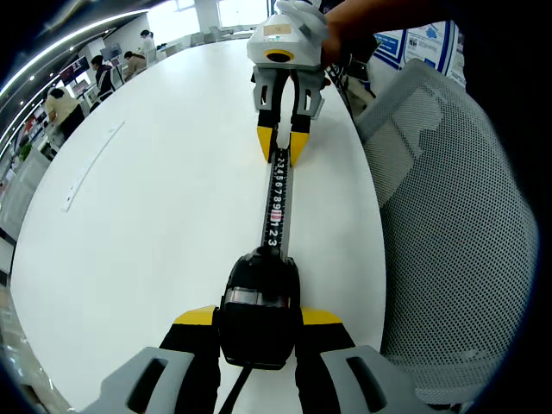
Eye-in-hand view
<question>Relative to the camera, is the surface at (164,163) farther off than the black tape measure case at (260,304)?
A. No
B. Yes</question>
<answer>B</answer>
